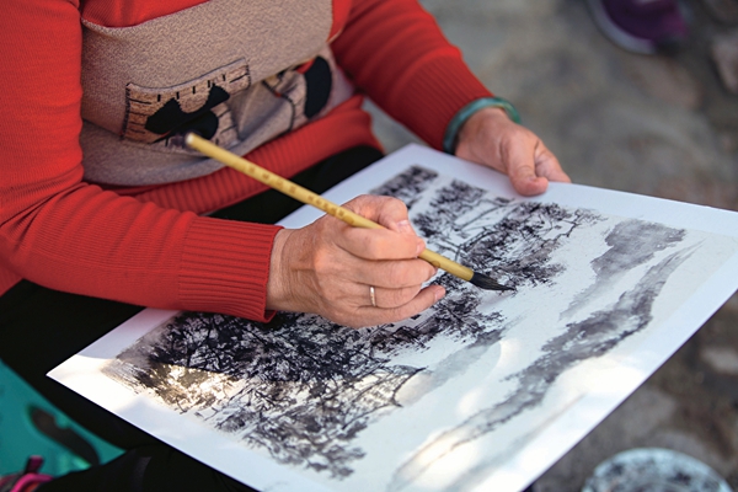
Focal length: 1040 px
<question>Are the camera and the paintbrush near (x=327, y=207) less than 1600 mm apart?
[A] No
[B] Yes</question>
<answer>[B]</answer>
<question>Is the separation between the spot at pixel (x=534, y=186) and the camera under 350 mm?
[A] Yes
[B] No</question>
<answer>[B]</answer>
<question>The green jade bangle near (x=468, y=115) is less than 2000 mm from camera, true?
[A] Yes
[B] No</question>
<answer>[A]</answer>
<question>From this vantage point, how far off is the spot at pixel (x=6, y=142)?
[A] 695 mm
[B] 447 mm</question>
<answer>[A]</answer>
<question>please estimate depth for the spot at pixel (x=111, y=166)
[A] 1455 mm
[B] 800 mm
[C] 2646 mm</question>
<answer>[B]</answer>
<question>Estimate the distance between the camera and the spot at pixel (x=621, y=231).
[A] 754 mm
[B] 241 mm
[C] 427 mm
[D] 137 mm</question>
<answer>[A]</answer>
